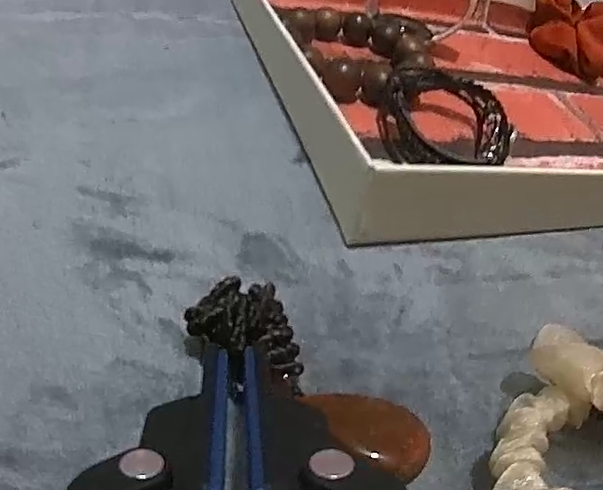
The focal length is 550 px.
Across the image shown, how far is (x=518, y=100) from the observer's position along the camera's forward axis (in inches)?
12.18

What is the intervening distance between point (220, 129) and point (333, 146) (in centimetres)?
5.7

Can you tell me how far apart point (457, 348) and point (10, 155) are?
0.176m

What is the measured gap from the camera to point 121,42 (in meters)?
0.267

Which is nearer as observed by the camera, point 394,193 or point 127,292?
point 127,292

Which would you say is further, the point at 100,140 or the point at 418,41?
the point at 418,41

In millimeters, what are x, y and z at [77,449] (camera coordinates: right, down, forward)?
(-53, 51, 119)

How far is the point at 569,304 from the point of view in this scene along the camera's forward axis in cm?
19.1

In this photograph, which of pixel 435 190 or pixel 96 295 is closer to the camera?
pixel 96 295

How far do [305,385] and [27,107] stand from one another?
0.547 ft

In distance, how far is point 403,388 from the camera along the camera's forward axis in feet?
0.506

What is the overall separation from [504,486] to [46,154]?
0.628ft

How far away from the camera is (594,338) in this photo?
0.181 m

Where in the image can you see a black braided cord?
(242, 318)

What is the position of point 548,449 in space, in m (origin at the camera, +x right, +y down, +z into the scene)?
(0.076, 0.061, 0.144)

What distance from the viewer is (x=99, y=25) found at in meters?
0.279

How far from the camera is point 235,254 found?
0.582 feet

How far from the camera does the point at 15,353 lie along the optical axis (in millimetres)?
132
